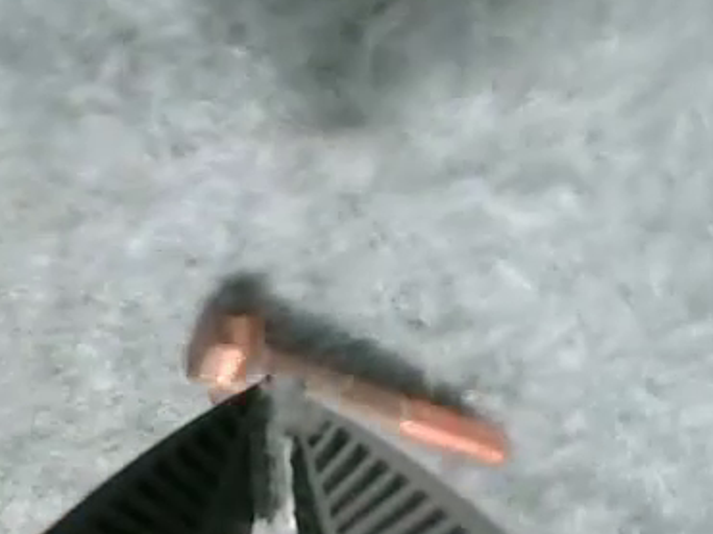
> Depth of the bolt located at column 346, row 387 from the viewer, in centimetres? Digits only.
17.7
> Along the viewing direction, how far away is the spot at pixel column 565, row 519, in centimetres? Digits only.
20.7
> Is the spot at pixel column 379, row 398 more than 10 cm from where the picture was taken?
Yep
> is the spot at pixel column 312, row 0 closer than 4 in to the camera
Nope
